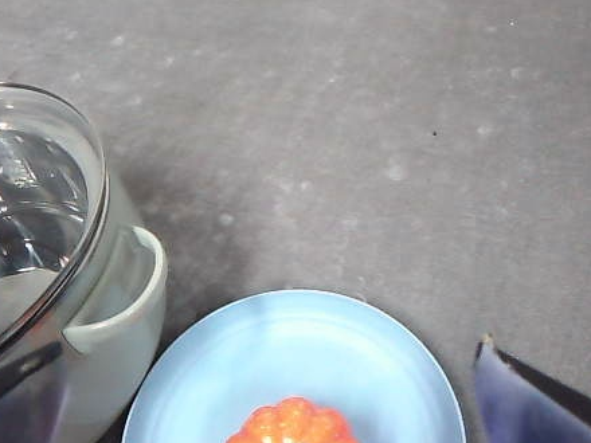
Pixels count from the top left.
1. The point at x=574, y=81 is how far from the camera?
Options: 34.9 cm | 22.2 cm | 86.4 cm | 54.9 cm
54.9 cm
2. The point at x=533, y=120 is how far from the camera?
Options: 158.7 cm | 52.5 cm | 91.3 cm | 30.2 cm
52.5 cm
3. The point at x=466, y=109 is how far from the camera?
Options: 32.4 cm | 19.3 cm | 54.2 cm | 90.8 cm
54.2 cm
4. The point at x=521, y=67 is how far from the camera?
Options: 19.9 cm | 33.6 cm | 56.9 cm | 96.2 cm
56.9 cm
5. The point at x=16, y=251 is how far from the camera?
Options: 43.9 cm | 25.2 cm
43.9 cm
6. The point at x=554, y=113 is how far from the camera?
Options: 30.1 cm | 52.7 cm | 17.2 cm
52.7 cm
